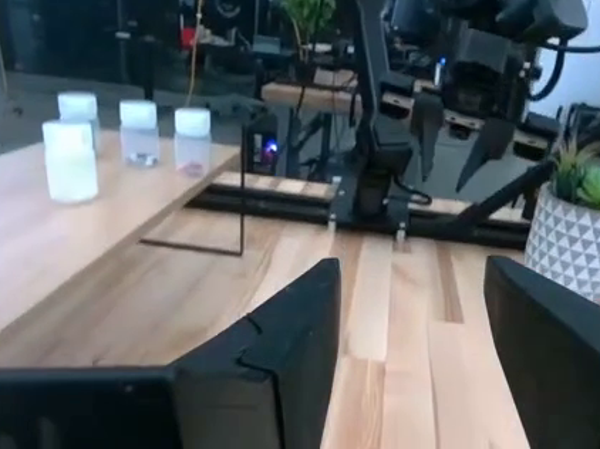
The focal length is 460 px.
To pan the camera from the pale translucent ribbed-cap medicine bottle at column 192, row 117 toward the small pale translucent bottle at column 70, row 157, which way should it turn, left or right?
left

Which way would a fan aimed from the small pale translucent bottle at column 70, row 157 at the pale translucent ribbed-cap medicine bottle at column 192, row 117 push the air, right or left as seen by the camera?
right

